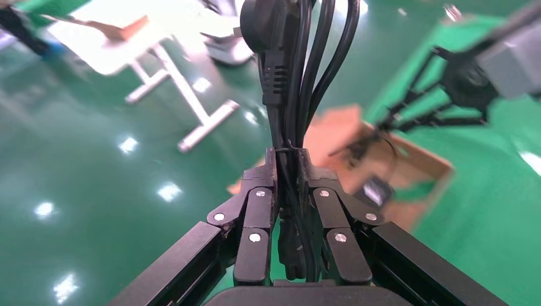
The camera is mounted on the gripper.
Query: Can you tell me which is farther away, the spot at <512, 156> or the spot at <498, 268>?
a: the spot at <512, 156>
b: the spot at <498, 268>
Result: a
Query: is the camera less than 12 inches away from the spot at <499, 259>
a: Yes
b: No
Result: b
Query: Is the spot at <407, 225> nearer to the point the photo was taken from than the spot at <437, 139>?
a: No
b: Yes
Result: b
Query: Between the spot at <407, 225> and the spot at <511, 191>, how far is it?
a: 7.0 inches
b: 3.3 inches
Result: a
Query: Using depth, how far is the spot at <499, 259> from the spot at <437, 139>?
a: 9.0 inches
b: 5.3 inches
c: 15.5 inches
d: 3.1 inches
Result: a
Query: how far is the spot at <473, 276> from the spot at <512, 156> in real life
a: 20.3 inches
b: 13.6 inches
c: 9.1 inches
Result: c
